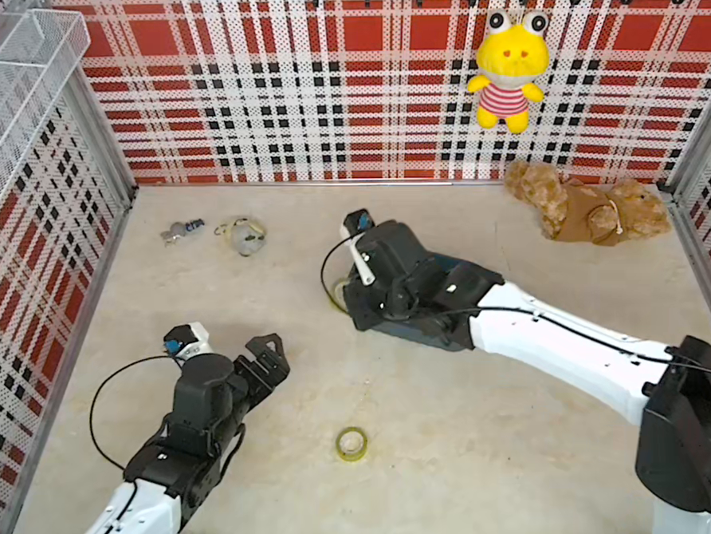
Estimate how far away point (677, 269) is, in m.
1.109
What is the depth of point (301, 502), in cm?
84.4
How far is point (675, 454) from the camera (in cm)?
46.7
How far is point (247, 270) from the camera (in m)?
1.105
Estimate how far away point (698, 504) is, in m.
0.486
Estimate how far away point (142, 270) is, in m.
1.104
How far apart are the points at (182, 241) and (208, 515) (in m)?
0.521
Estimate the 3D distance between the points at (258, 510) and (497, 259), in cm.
60.4
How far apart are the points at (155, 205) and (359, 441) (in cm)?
67.7
